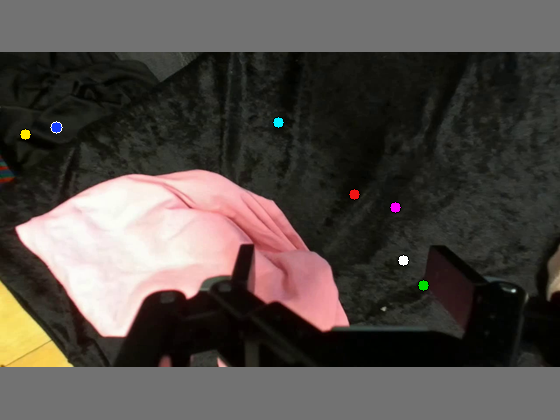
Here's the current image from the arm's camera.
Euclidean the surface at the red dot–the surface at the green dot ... 4.2 inches.
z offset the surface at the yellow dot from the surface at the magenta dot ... 32.3 inches.
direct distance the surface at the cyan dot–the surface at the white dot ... 6.4 inches.
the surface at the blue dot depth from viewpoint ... 42.9 inches.
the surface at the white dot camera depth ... 11.3 inches.
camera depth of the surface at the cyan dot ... 10.4 inches.
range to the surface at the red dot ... 10.8 inches.
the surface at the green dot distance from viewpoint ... 11.5 inches.
